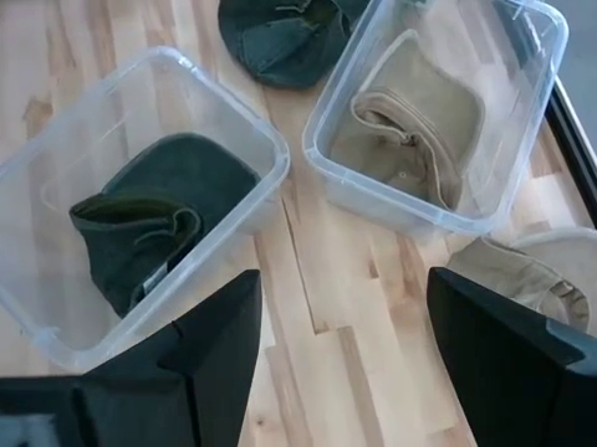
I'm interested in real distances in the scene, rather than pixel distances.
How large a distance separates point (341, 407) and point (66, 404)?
1.443ft

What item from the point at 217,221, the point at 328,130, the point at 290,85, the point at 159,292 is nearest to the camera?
the point at 159,292

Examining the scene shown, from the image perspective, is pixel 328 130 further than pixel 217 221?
No

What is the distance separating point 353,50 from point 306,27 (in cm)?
18.6

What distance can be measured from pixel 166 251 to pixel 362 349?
24.6 cm

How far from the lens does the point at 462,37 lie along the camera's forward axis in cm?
55.1

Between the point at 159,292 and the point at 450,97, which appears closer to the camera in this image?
the point at 159,292

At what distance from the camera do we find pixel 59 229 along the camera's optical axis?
1.616ft

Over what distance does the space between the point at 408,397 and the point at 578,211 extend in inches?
12.11

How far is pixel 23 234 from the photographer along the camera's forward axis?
19.35 inches

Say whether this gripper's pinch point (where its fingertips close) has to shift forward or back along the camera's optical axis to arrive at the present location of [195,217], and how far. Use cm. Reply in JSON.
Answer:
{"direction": "forward", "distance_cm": 32.1}

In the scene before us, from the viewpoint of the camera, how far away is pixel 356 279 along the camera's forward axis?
0.467 meters

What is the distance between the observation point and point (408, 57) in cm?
47.0

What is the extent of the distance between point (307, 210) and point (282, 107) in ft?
0.474

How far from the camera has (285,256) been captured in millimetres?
477

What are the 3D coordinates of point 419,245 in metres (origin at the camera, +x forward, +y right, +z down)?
(0.476, 0.144, 0.026)

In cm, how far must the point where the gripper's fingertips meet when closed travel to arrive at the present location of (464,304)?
3.3

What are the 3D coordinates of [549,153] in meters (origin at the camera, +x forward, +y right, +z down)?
(0.502, 0.321, -0.090)

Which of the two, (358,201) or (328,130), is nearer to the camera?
(328,130)

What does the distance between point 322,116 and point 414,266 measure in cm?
21.5

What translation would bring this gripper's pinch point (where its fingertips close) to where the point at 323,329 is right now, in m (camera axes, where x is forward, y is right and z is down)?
(0.344, 0.014, 0.101)

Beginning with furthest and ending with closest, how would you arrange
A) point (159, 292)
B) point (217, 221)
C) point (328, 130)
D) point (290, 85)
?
point (290, 85) > point (217, 221) > point (328, 130) > point (159, 292)

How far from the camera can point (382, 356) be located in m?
0.443

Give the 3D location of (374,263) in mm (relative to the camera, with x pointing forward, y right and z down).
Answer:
(472, 90, 47)

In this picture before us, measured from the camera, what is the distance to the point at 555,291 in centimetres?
43.5

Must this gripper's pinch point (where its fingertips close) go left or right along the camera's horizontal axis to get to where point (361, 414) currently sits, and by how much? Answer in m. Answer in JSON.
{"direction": "right", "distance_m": 0.053}

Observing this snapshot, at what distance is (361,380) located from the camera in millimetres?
437
